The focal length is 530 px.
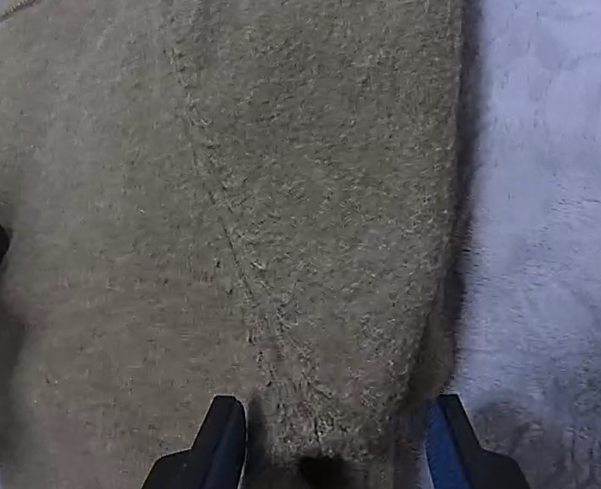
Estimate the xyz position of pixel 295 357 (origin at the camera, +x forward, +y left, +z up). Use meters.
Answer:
(0.118, 0.001, -0.025)

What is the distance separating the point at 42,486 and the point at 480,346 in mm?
173

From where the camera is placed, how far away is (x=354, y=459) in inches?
4.30

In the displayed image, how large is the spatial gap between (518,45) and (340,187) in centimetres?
6.7

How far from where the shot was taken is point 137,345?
149 millimetres

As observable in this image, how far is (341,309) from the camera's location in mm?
115

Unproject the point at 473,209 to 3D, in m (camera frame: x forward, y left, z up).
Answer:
(0.134, -0.045, 0.009)

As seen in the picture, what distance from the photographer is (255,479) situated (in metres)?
0.12

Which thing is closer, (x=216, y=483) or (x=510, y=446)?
(x=216, y=483)

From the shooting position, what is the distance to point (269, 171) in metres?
0.13

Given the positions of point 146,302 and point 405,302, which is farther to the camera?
point 146,302

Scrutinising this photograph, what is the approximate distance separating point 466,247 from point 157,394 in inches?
3.72

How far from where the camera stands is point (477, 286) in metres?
0.13

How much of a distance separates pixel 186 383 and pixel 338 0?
0.350 ft

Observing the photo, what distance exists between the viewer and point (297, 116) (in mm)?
126

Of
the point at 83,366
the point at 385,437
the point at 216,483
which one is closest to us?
the point at 216,483

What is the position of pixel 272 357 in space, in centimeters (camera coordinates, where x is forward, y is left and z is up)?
(12.1, 0.7, -2.6)

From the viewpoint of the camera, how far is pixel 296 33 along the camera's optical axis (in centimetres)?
12.7

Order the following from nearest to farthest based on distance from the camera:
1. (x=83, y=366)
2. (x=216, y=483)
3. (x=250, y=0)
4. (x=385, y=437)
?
(x=216, y=483) < (x=385, y=437) < (x=250, y=0) < (x=83, y=366)

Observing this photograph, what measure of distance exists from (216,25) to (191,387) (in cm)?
9.9

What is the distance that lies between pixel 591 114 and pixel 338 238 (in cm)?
7.4

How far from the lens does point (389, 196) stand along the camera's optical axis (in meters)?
0.12

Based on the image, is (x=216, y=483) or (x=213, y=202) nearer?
(x=216, y=483)
